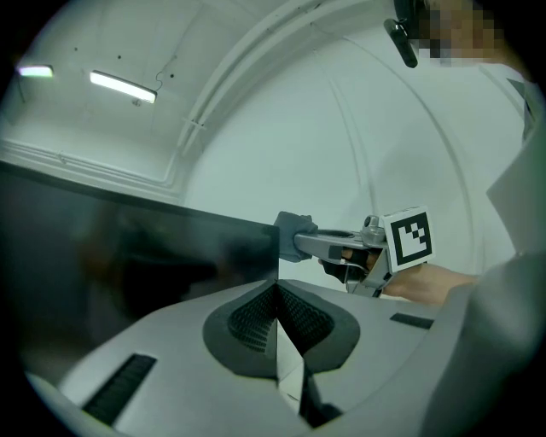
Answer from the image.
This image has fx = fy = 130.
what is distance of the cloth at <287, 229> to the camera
21.2 centimetres
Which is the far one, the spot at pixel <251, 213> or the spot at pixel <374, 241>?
the spot at pixel <251, 213>
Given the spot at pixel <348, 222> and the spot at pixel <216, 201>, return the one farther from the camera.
the spot at pixel <216, 201>
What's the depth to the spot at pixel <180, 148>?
203.8 centimetres
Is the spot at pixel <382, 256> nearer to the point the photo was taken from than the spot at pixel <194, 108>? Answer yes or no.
yes
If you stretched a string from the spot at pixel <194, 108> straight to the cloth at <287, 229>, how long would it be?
217.7 centimetres
